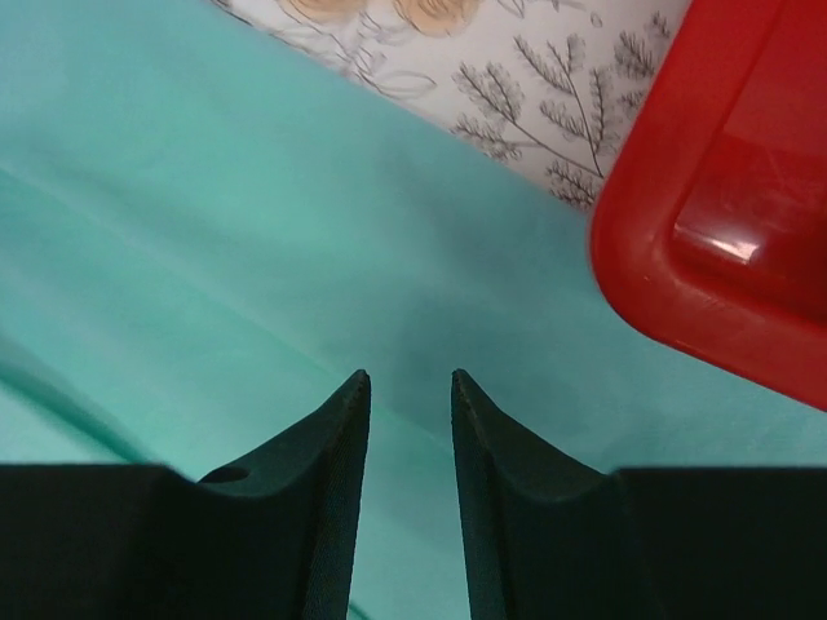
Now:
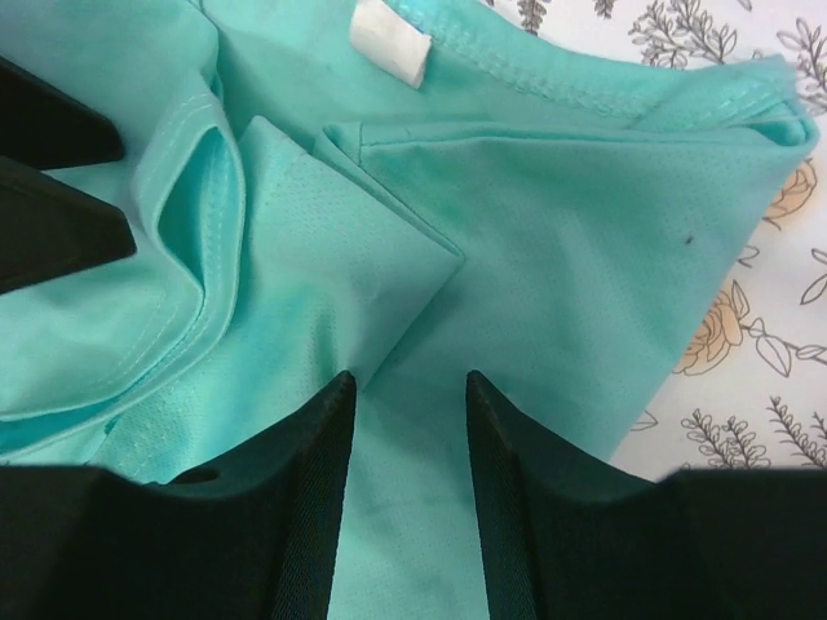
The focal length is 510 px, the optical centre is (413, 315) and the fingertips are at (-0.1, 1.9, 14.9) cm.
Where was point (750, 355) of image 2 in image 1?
[490, 7]
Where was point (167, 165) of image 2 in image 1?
out of view
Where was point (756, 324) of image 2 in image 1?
out of view
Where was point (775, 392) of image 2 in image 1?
[516, 32]
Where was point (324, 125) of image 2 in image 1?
out of view
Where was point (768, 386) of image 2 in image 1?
[509, 30]
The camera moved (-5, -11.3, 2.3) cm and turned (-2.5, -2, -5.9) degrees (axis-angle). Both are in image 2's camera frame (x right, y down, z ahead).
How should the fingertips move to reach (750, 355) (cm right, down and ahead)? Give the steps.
Same point in image 1: (490, 7)
Lens distortion: small
With the camera's turn undone = (490, 7) rotated by (2.5, 2, 5.9) degrees = (544, -16)
Shift in y = -16 - 355 = -371 px
Pixels from centre = -16 - 315 = -331 px
Depth = (focal length * move down - pixels from centre * move ahead) / shift = (510 * (-11.3) - (-331) * 2.3) / (-371) = (-5763 - (-761.3)) / (-371) = -5001.7 / (-371) = 13.5 cm
Right of the camera = (x - centre x) * depth / focal length = (750 - 413) * 13.5 / 510 = 8.9 cm
Down from the camera = (y - centre y) * depth / focal length = (355 - 315) * 13.5 / 510 = 1.1 cm
From the fingertips = (right, down, depth) - fingertips = (8.9, 1.1, 13.5) - (-0.1, 1.9, 14.9) = (9.0, -0.8, -1.4) cm
Between the fingers? no
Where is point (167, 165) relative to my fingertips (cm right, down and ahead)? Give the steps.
Same point in image 1: out of view, so can't triangulate
Depth by eye: about 13.0 cm
Right of the camera: about -6.4 cm
Down from the camera: about -3.9 cm
From the fingertips = (right, down, depth) - fingertips = (-6.4, -3.9, 13.0) - (-0.1, 1.9, 14.9) = (-6.3, -5.8, -1.9) cm
Between the fingers? no
